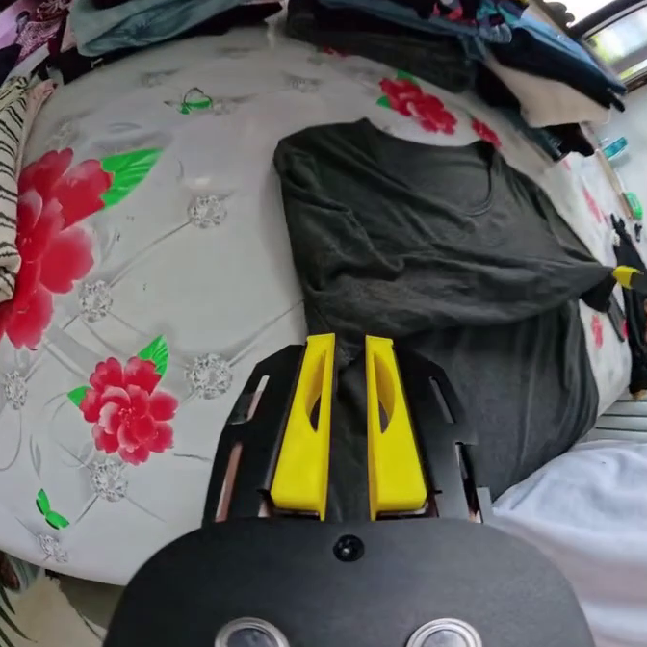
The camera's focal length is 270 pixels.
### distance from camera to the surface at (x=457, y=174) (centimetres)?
I'd say 35.3cm.

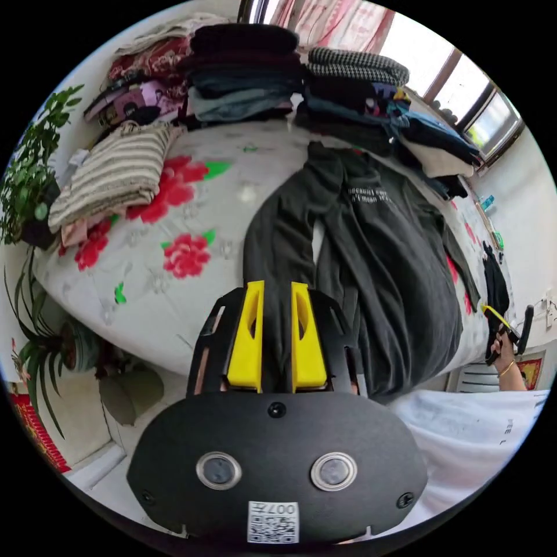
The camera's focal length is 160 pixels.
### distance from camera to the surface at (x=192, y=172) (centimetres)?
I'd say 30.2cm.

